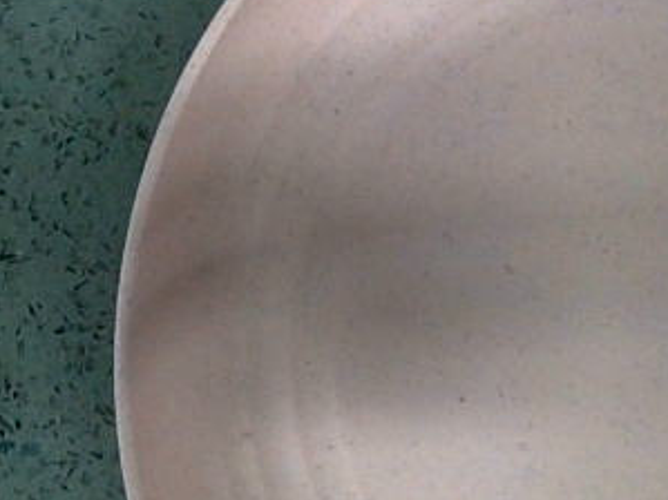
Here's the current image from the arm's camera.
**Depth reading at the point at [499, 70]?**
0.18 metres

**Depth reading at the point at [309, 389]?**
0.17 metres

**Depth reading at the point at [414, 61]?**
0.18 metres

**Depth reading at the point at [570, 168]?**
0.18 metres

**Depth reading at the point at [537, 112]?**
0.18 metres

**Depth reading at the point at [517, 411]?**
0.17 metres

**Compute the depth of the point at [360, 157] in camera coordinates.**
0.18 metres

